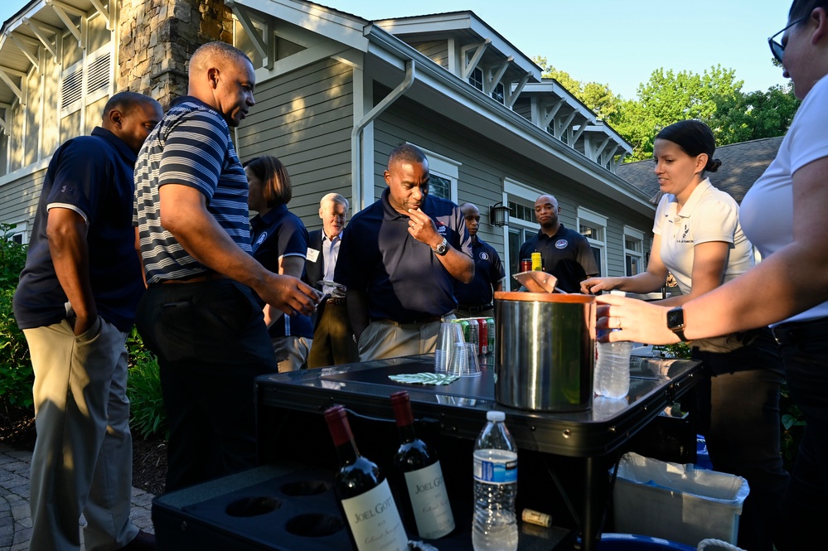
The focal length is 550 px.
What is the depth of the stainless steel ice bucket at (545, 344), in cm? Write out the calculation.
Endpoints: (546, 293), (546, 412)
Physical span: about 25.9 cm
Span in pixels = 412 - 293 = 119 px
Distance = focal length * physical span / span in pixels = 550 * 25.9 / 119 = 119.7 cm
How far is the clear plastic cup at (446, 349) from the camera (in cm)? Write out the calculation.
Endpoints: (455, 320), (441, 373)
Physical span: about 20.3 cm
Span in pixels = sqrt((455 - 441)^2 + (373 - 320)^2) = 55 px
Distance = focal length * physical span / span in pixels = 550 * 20.3 / 55 = 203.0 cm
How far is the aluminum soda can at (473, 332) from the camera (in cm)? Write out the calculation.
Endpoints: (476, 318), (477, 350)
Physical span: about 13.7 cm
Span in pixels = sqrt((477 - 476)^2 + (350 - 318)^2) = 32 px
Distance = focal length * physical span / span in pixels = 550 * 13.7 / 32 = 235.5 cm
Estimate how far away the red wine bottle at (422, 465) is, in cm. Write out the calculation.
Endpoints: (395, 393), (442, 538)
Physical span: about 32.6 cm
Span in pixels = sqrt((442 - 395)^2 + (538 - 393)^2) = 152 px
Distance = focal length * physical span / span in pixels = 550 * 32.6 / 152 = 118.0 cm
